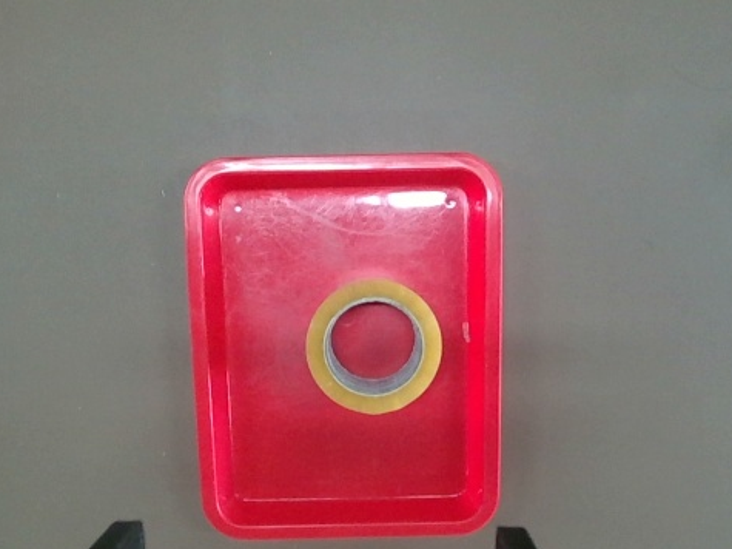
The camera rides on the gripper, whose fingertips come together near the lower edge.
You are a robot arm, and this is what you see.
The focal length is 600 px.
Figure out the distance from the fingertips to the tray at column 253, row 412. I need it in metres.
approx 0.398 m
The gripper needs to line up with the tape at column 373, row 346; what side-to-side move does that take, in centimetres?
About 2.3 cm right.
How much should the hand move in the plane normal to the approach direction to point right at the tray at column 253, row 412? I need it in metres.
It's 0.088 m left and 0.067 m down.
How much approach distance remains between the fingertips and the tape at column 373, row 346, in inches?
Estimated 15.0 in.
